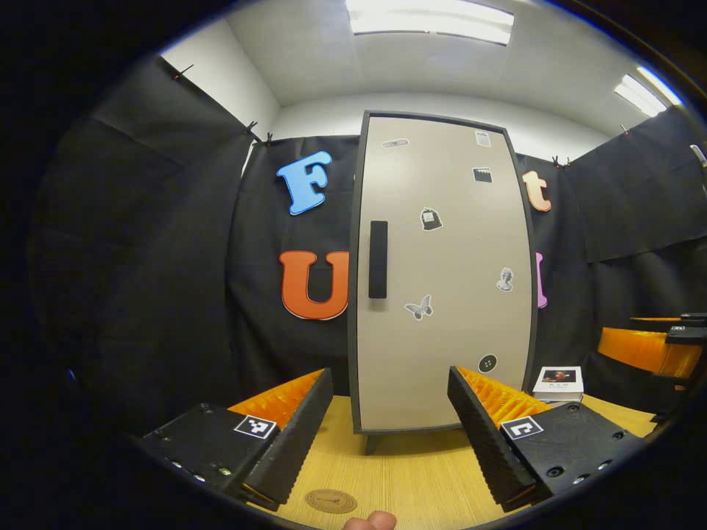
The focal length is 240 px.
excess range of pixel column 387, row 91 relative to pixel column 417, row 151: 1.01m
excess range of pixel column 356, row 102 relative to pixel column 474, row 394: 1.37m
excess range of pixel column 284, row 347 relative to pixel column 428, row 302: 0.46m
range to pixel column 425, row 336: 0.38m
